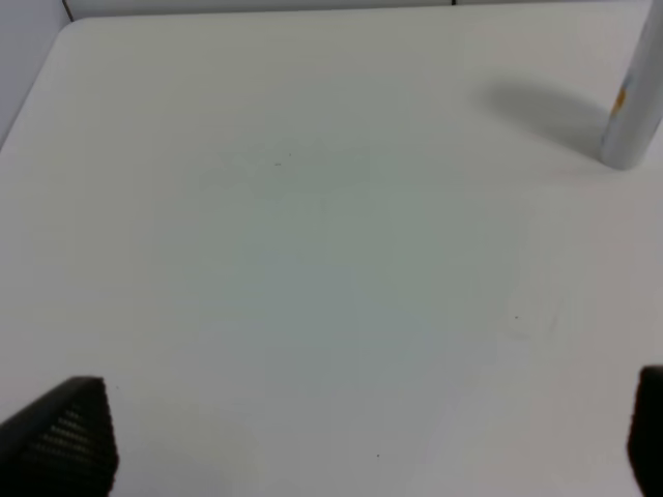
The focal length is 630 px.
I need to know if the point at 352,284 is closer than 110cm to the camera.
=> Yes
Distance of the point at 337,318 from camera < 97cm?
=> Yes
Depth reading at the point at 651,178 in cm? Number only.
=> 47.9
